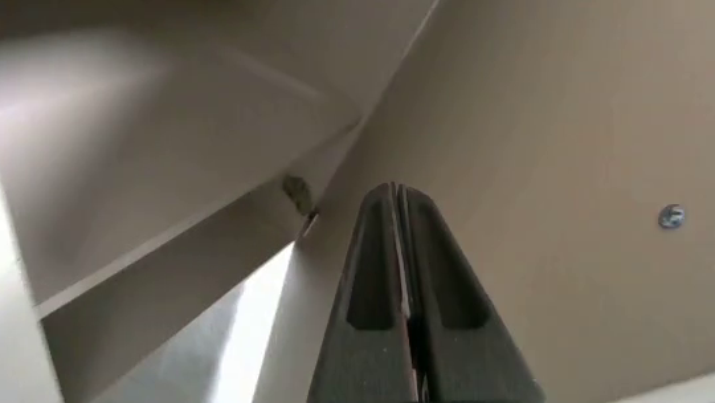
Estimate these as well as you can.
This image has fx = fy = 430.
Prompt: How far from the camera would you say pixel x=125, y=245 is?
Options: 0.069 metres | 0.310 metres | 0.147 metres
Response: 0.310 metres

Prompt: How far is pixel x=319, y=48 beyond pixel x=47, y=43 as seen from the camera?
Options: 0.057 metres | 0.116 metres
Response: 0.116 metres

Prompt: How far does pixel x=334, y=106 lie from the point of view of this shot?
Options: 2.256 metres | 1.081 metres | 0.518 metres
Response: 0.518 metres

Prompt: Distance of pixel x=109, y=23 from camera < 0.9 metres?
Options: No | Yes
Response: Yes

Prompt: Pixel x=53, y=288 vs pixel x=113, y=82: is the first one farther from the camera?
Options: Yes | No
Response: No

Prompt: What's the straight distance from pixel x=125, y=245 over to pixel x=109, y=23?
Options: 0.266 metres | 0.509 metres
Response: 0.266 metres

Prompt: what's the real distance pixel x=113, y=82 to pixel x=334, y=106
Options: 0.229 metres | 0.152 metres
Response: 0.229 metres

